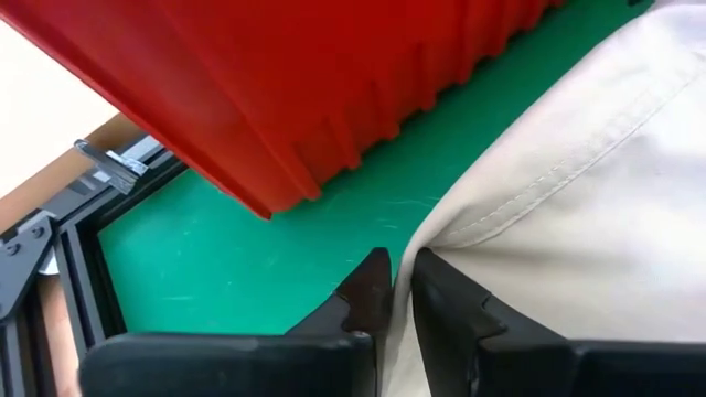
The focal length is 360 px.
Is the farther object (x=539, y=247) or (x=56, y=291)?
(x=56, y=291)

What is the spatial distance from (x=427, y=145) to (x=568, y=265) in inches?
4.68

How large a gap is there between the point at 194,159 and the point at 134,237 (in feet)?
0.516

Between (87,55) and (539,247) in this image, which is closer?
(87,55)

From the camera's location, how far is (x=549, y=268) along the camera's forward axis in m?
0.161

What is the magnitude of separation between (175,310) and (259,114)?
161 mm

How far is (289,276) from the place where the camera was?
0.230m

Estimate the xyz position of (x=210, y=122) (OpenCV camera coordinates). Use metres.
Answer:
(-0.058, -0.031, 0.141)

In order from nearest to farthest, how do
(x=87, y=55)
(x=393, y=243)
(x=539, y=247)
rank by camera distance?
1. (x=87, y=55)
2. (x=539, y=247)
3. (x=393, y=243)

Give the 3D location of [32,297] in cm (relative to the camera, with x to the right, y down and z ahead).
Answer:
(-23.7, 6.9, 25.8)

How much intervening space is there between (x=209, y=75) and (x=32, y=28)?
4.5 centimetres

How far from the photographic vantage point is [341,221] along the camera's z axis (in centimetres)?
23.8

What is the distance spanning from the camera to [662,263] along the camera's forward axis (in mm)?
159

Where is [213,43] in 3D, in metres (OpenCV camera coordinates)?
(-0.046, -0.051, 0.113)

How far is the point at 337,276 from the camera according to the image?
0.731 feet

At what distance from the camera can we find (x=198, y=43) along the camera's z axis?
0.110 meters

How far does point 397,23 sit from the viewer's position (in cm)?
16.3

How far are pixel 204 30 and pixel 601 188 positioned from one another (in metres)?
0.180

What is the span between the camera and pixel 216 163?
16.7 cm

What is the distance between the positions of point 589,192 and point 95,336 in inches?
11.80

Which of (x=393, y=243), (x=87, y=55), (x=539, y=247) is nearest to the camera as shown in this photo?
(x=87, y=55)

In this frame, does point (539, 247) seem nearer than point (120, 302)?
Yes

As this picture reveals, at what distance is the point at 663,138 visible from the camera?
0.172m
